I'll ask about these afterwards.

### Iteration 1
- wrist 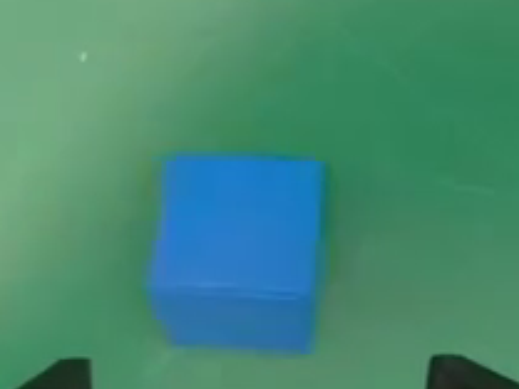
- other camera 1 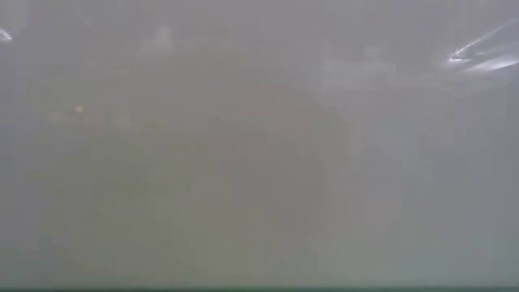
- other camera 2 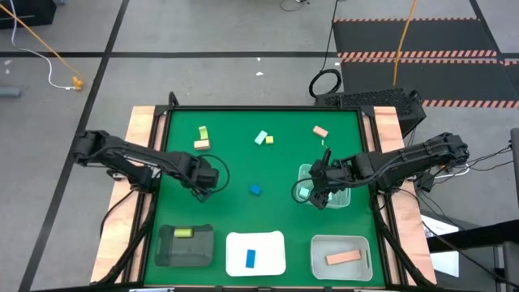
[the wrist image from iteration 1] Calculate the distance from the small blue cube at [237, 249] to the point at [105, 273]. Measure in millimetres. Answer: ~43 mm.
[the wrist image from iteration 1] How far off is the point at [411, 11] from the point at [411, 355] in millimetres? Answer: ~61 mm.

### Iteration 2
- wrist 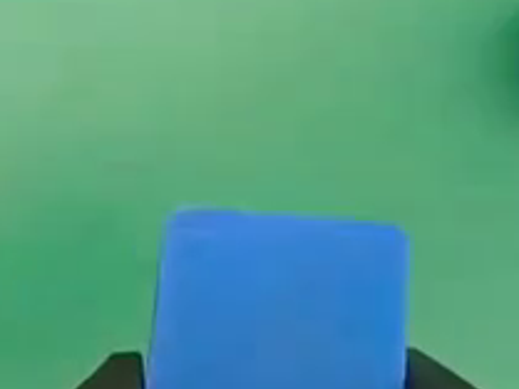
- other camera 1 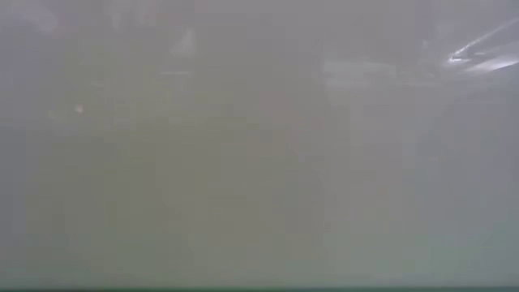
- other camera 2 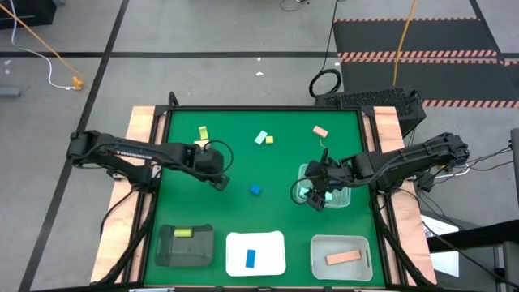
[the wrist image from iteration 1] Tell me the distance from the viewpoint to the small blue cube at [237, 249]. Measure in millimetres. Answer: ~119 mm.
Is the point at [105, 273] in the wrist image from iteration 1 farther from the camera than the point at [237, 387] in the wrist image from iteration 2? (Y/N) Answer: Y.
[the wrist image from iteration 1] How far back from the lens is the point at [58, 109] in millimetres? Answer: ~145 mm.
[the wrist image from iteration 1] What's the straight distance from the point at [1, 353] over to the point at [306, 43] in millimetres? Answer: ~87 mm.
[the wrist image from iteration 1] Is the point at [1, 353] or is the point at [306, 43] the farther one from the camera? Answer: The point at [1, 353].
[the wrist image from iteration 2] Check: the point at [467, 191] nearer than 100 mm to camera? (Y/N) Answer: N.
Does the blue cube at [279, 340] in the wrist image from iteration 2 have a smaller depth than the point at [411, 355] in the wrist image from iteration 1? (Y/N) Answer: Y.
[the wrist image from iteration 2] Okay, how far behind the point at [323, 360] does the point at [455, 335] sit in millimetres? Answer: ~114 mm.
